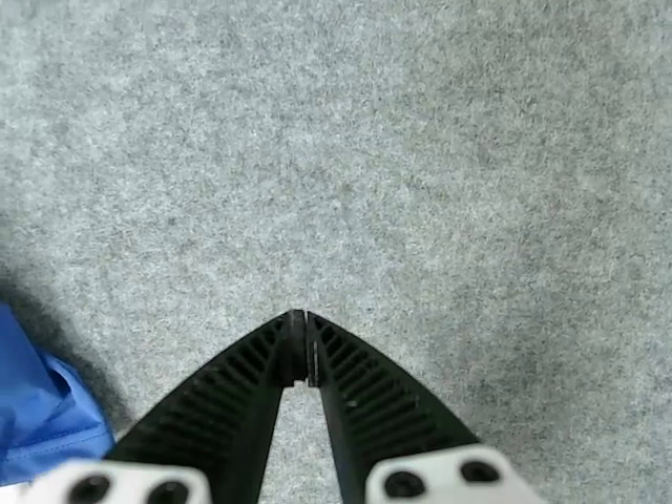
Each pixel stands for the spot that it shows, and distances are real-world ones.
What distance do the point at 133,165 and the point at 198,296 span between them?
0.07 m

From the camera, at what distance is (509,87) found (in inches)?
8.63

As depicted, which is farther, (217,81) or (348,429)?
(217,81)

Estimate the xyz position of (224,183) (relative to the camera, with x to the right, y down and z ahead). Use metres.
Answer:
(-0.047, -0.030, 0.229)

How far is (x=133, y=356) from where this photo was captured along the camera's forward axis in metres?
0.25

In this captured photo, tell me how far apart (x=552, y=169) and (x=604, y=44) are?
5.8 centimetres

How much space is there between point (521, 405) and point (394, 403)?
0.19 m

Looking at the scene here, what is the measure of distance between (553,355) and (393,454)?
196 millimetres

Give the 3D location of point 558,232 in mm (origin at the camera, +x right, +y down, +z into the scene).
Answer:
(113, -7, 231)

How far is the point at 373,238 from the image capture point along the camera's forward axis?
0.23 meters

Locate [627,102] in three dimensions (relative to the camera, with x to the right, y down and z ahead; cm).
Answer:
(13.9, -6.6, 21.8)

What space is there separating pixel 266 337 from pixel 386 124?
0.14 m

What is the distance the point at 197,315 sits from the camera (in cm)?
24.2

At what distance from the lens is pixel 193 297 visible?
24.0 centimetres

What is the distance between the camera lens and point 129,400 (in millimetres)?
253

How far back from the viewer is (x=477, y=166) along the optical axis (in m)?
0.23

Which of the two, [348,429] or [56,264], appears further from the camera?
[56,264]

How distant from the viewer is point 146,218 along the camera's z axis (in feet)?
0.76

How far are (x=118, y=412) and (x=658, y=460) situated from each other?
0.29 metres

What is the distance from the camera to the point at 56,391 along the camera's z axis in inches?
9.25
